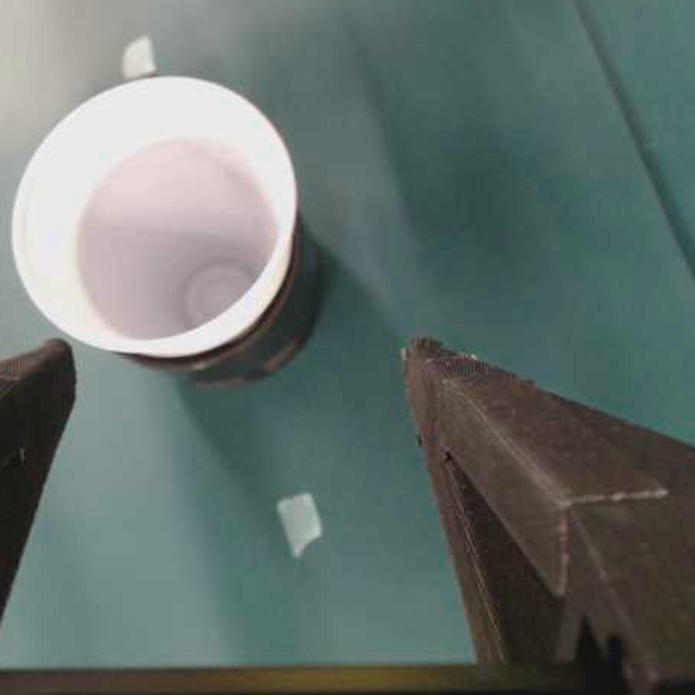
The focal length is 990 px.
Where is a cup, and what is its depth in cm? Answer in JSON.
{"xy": [163, 248], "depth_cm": 33.1}
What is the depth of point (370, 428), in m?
0.339
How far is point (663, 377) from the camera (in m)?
0.324
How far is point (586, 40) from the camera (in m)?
0.345
